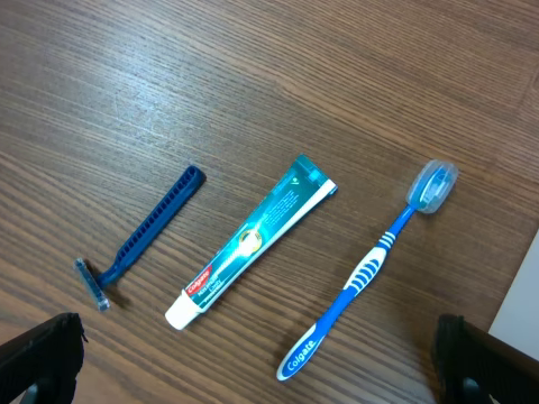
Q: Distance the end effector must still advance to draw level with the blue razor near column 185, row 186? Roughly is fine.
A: About 16 cm along the axis.
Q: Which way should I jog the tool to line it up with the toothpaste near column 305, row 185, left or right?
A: From what I can see, right.
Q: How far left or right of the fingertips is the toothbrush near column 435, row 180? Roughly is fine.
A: Close to 11 cm to the right.
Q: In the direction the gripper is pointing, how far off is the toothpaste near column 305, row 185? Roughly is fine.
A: Around 16 cm to go.
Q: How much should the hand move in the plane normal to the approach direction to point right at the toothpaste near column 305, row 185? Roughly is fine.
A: It's 3 cm to the right and 3 cm down in the gripper's frame.
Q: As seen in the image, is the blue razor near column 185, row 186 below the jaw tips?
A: No.
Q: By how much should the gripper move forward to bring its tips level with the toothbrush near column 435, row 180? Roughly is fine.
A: 15 cm from the fingertips.
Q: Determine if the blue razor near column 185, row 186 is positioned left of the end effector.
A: Yes.
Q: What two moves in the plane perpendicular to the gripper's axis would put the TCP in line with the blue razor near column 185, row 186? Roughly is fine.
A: The alignment correction needed for the blue razor near column 185, row 186 in the gripper's own frame is 5 cm to the left and 3 cm down.
